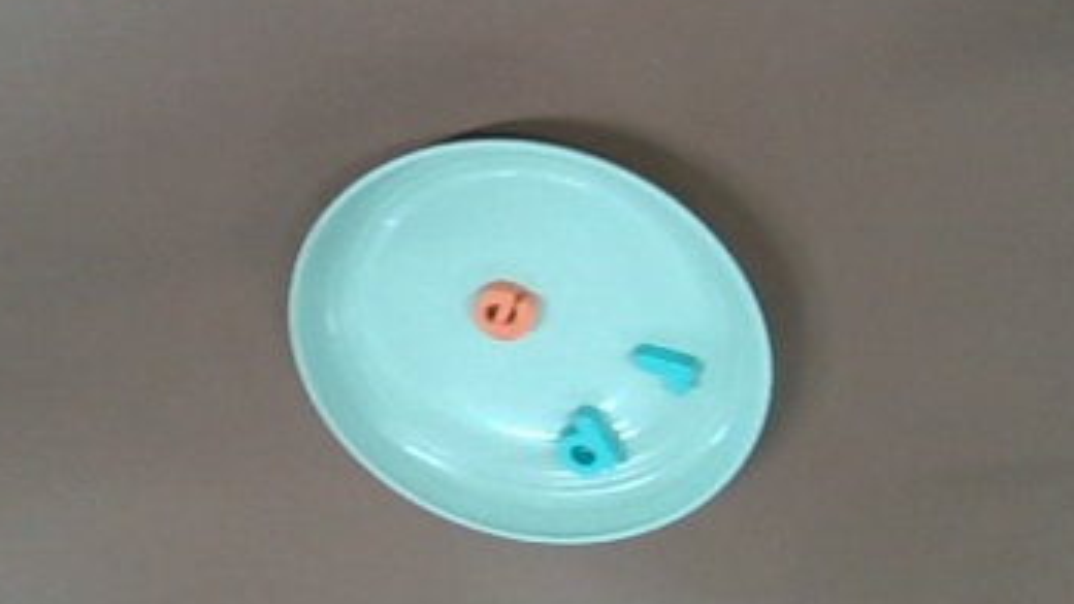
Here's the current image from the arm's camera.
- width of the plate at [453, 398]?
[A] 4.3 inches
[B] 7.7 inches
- B
